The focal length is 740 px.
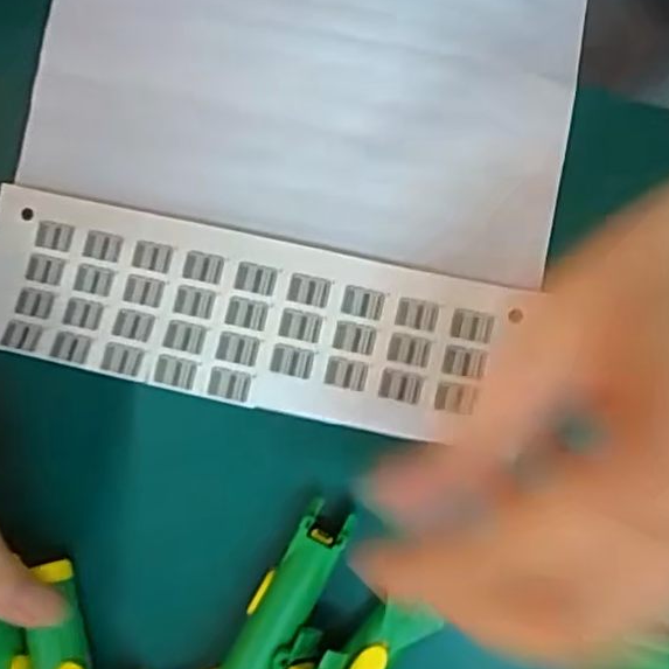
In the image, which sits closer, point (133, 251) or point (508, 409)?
point (508, 409)

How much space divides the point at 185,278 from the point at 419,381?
9.3 centimetres

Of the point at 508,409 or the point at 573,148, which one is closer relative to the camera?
the point at 508,409

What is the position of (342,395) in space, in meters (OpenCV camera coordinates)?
(0.003, 0.022, 0.264)

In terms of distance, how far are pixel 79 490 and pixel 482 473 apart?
0.179 meters

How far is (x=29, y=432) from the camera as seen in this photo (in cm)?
29.6

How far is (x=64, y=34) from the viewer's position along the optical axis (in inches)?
12.12

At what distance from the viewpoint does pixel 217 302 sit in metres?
0.273

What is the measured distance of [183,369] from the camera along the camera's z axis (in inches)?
10.70

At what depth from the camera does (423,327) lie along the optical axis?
0.855 ft

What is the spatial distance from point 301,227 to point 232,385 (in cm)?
6.5

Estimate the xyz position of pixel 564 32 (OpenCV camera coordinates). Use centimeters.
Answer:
(9.3, -12.3, 29.2)

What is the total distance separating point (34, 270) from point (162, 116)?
0.078 meters

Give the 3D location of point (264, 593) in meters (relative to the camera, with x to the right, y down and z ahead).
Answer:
(-0.024, 0.091, 0.261)

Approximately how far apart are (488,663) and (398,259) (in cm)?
16.0

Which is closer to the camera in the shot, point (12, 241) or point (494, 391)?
point (494, 391)

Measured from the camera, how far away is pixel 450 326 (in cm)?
25.8

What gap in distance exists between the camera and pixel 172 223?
280mm

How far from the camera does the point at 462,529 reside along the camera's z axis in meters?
0.173

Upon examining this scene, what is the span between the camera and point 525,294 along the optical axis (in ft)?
0.823

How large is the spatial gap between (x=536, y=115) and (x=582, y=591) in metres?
0.194
